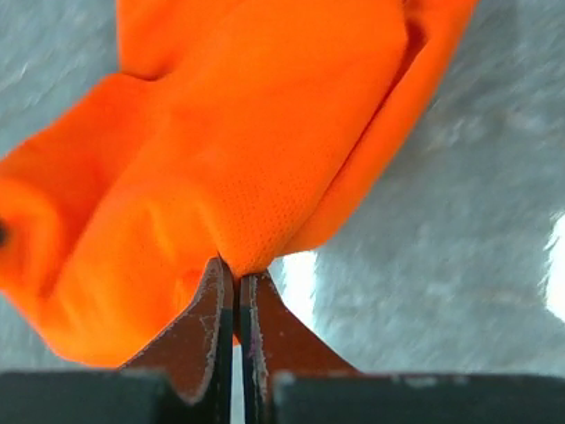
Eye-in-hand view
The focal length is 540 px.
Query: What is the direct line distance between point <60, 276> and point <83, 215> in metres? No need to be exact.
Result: The distance separating point <60, 276> and point <83, 215> is roughly 0.03 m.
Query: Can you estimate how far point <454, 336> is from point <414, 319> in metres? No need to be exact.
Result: Point <454, 336> lies at a distance from point <414, 319> of about 0.02 m.
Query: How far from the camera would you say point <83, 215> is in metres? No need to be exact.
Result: Point <83, 215> lies at roughly 0.23 m from the camera.
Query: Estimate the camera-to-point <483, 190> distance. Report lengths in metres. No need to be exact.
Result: From the lens, point <483, 190> is about 0.27 m away.
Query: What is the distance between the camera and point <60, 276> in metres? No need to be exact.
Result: From where the picture was taken, point <60, 276> is about 0.21 m away.
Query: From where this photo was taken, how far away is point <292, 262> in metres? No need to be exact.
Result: From the lens, point <292, 262> is about 0.31 m away.
